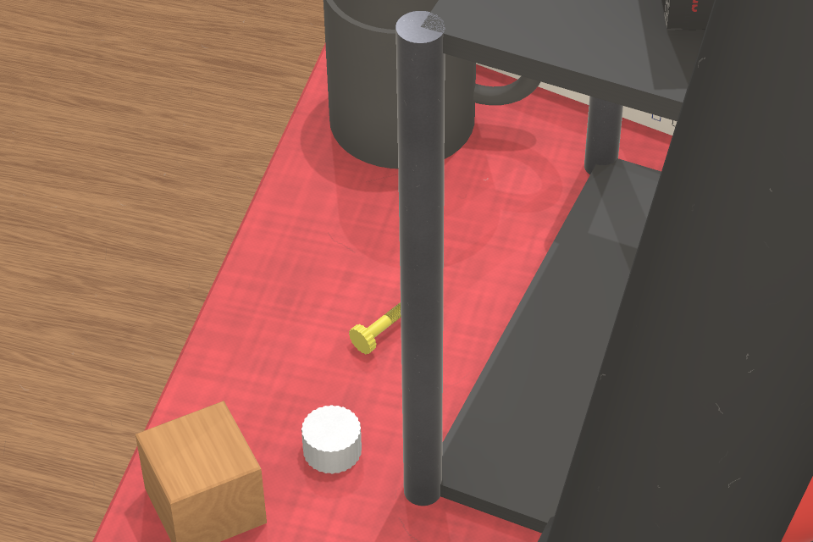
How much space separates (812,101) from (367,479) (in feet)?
1.677

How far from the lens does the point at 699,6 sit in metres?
0.674

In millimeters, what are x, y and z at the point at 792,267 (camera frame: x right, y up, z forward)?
(86, 1, 440)

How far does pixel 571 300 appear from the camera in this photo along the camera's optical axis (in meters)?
0.949

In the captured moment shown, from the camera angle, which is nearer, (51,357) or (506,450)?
(506,450)

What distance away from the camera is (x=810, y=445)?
0.503 metres

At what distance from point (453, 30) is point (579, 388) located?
27.3cm

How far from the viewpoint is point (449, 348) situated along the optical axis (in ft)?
3.086

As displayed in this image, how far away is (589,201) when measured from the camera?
99.3cm

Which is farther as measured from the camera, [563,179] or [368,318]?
[563,179]

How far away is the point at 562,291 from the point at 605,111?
97 mm

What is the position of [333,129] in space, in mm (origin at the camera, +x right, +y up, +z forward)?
(-38, 74, 1036)

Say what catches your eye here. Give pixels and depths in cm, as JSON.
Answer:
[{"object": "cube", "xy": [202, 476], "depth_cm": 84.0}]

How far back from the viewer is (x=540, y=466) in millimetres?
882

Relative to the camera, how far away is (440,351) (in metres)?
0.808

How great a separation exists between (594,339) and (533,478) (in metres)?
0.087

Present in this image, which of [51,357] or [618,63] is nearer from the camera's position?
[618,63]

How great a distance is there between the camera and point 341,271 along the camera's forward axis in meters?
0.975
